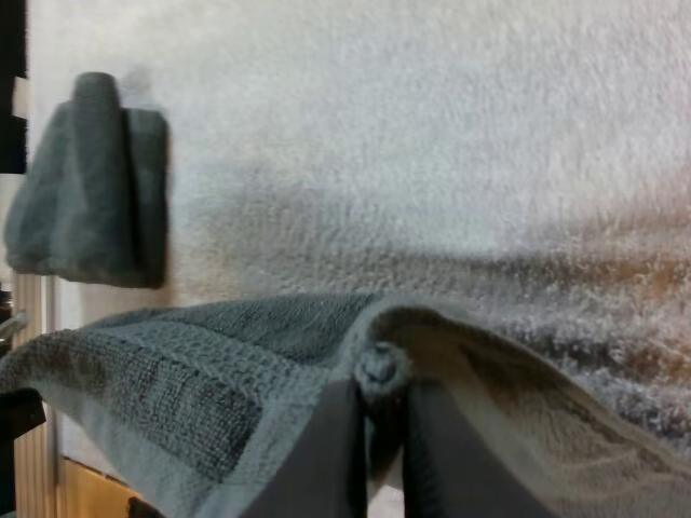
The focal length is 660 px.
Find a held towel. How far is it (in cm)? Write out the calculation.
Location: (92, 183)
Opposite edges: (84, 282), (92, 72)
Size in the image = sqrt((92 - 84)^2 + (282 - 72)^2) = 210 px
Real size ≈ 16.9 cm
Distance from the camera = focal length * real size / size in the image = 660 * 16.9 / 210 = 53.1 cm
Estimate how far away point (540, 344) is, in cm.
34.1
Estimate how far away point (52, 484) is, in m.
0.670
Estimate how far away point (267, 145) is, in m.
0.476
